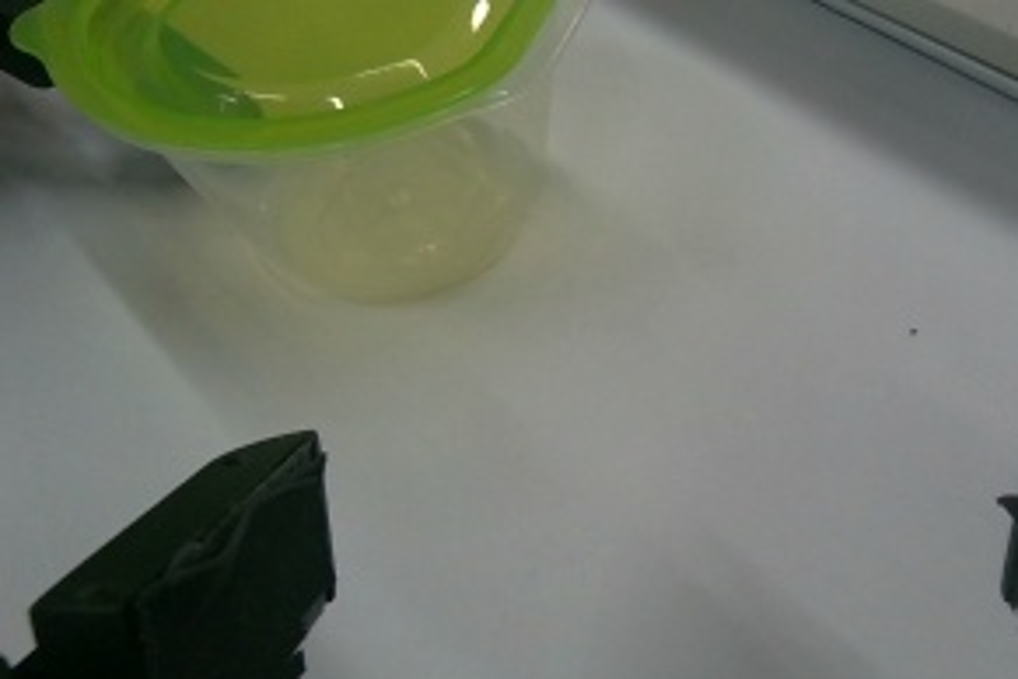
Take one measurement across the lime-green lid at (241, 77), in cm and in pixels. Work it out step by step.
True size ≈ 8.1 cm
Edges: (54, 77), (498, 77)
Size in pixels = 498 - 54 = 444 px
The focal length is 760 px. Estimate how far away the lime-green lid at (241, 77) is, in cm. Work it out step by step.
Depth = focal length × true size / size in pixels = 760 × 8.1 / 444 = 13.9 cm
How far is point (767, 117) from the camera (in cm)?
21.1
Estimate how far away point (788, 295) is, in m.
0.179
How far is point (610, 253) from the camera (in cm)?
19.0
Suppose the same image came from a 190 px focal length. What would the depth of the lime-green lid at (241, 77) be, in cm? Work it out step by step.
Depth = focal length × true size / size in pixels = 190 × 8.1 / 444 = 3.5 cm
